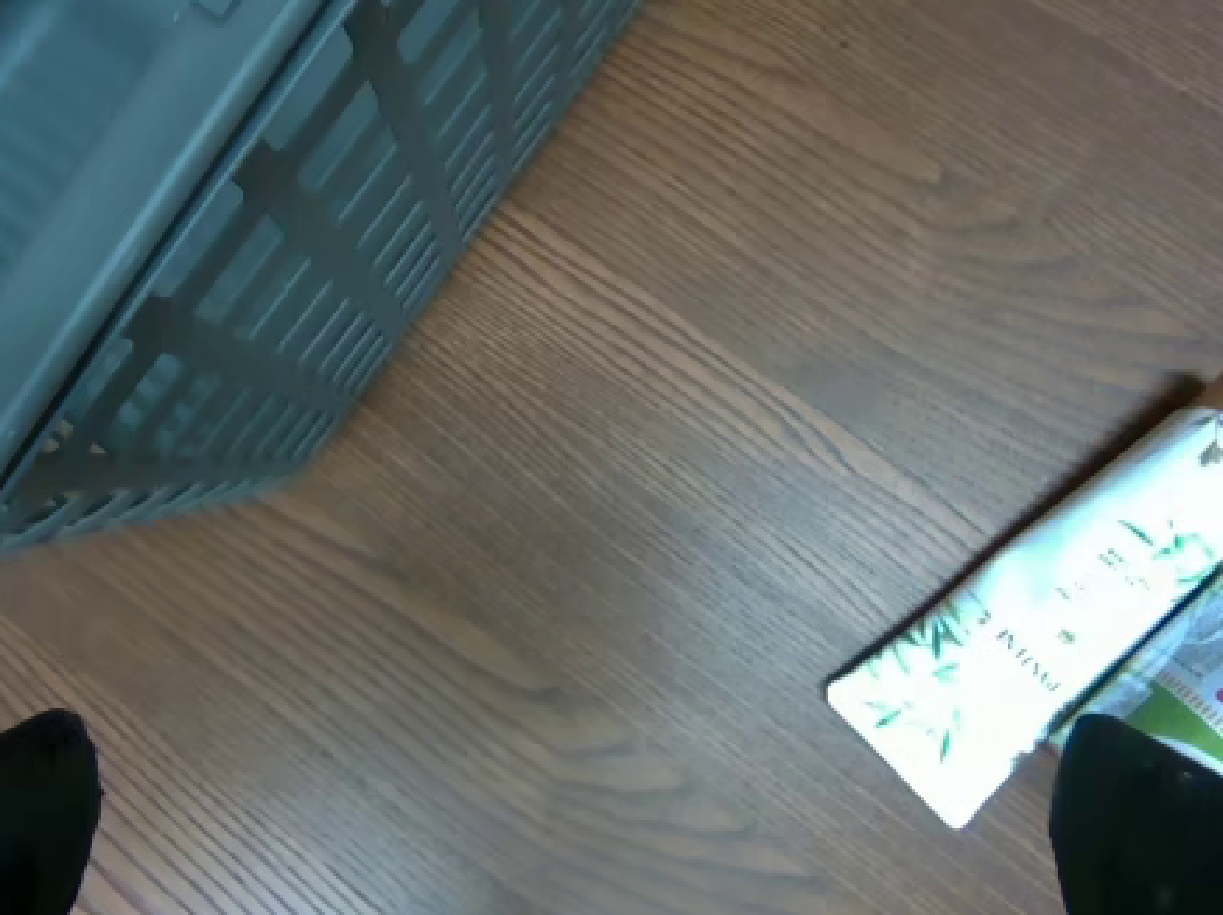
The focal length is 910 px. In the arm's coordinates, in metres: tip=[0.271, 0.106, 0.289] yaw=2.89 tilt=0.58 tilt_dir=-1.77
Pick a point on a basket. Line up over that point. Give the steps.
Basket: pixel (43, 300)
Going straight down, the gripper lands at: (578, 606)
Offset right in the picture ≈ -0.080 m
Offset up in the picture ≈ 0.060 m
Picture right, in the arm's axes = (cos(yaw), sin(yaw)) = (cos(2.89), sin(2.89)) = (-0.969, 0.249)
Picture up, in the arm's axes = (-sin(yaw), cos(yaw)) = (-0.249, -0.969)
Move = offset right × picture right + offset up × picture up = -0.080 × (-0.969, 0.249) + 0.060 × (-0.249, -0.969) = (0.063, -0.078) m
Goal = tip + move = (0.271, 0.106) + (0.063, -0.078) = (0.334, 0.028) m
Distance to move = √(0.063² + (-0.078)²) = 0.100 m
Already lined up (within 0.02 m)? 0.100 ≥ 0.02, so no
